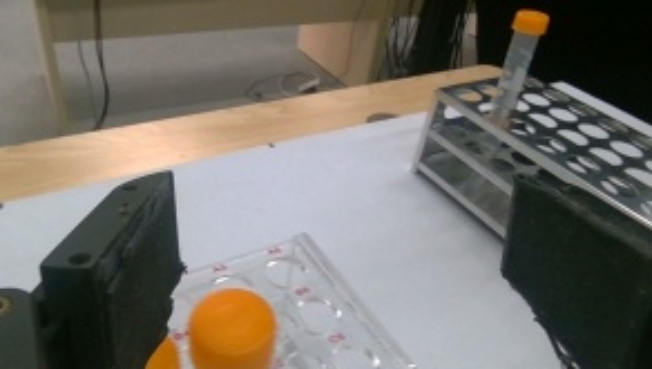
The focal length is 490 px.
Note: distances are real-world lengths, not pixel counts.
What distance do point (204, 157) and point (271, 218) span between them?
112 mm

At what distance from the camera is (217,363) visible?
0.350 feet

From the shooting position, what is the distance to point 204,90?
1.944 m

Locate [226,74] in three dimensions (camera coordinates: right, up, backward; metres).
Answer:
(-0.434, 0.474, -2.090)

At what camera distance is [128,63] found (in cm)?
205.1

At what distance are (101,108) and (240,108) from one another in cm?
136.4

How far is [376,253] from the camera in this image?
0.315 metres

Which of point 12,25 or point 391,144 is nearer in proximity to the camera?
point 391,144

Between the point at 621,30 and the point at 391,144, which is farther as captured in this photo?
the point at 621,30

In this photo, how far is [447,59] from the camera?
1.560 m

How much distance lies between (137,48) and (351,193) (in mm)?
2132

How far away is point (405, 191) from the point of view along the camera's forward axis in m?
0.375

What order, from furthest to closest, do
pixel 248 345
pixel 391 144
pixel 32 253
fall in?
pixel 391 144 > pixel 32 253 > pixel 248 345

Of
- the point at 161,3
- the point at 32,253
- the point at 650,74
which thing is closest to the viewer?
the point at 32,253

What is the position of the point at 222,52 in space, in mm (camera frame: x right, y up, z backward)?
(-495, 623, -2280)

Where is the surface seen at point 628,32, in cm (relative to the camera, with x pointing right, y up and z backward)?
(66.9, 33.7, -112.8)

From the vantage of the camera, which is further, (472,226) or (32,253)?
(472,226)

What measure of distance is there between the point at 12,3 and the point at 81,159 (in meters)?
2.719

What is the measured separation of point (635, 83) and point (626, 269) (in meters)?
1.269

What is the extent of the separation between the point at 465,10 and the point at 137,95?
3.954 feet

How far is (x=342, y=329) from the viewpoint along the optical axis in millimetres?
177

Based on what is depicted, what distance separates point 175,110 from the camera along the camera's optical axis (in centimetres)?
177.4

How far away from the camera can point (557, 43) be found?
128.7cm
